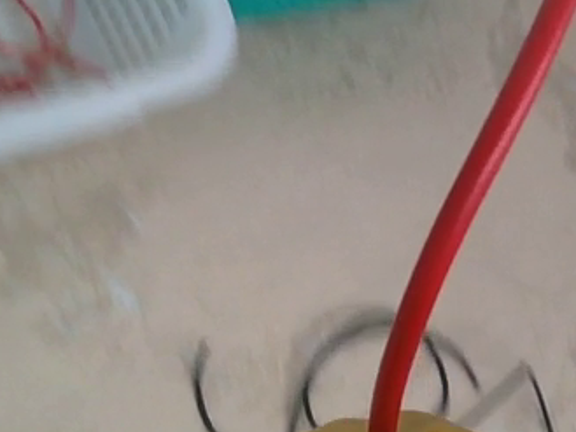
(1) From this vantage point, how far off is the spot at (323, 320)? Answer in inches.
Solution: It's roughly 15.9 in from the lens.
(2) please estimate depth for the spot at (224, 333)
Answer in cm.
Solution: Close to 38.2 cm.
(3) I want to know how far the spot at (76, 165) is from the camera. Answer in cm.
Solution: The depth is 39.0 cm.
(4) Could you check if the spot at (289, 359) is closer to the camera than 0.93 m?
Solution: yep
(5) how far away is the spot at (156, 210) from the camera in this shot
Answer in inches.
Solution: Maybe 15.6 in.
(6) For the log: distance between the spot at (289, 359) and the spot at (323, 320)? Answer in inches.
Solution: roughly 1.2 in
